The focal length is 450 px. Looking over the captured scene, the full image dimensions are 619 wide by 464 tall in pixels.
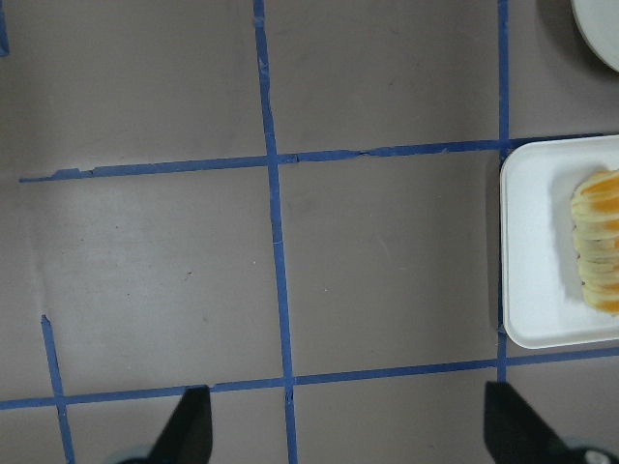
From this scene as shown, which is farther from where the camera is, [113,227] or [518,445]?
[113,227]

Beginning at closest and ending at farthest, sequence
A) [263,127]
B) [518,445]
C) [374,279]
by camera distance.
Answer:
[518,445], [263,127], [374,279]

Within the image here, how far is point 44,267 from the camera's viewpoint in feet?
1.487

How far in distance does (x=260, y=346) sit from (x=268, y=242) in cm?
11.4

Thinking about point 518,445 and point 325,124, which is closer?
point 518,445

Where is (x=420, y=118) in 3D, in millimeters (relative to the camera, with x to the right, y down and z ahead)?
(109, -114, 452)

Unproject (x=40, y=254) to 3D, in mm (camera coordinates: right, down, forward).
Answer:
(-273, 23, 451)

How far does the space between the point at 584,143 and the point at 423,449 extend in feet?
1.233

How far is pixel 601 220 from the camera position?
43.9 centimetres

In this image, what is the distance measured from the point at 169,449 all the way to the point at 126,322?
39.2 cm

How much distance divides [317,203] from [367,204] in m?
0.051

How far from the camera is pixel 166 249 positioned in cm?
45.8

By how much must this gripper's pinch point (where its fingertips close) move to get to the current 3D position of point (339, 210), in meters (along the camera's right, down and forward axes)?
(0.017, -0.080, 0.303)

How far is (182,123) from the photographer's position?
44.0 cm

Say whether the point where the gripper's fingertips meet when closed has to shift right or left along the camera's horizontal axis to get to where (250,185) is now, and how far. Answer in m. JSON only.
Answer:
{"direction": "left", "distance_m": 0.074}

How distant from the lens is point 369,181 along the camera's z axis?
0.459 m

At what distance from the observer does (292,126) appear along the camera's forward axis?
447mm

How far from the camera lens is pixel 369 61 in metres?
0.440

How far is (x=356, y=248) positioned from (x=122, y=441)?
13.03 inches

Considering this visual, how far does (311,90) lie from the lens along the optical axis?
44.2cm

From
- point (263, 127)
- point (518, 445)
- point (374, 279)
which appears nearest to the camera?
point (518, 445)

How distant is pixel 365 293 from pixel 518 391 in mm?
213

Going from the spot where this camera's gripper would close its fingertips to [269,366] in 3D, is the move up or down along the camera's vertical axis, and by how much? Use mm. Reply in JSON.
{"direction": "down", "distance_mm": 88}

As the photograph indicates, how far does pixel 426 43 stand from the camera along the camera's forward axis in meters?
0.440

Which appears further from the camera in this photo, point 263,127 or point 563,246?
point 563,246

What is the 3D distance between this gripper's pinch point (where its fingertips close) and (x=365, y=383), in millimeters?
356

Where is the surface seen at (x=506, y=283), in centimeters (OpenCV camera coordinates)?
(20.8, 5.5, 48.1)
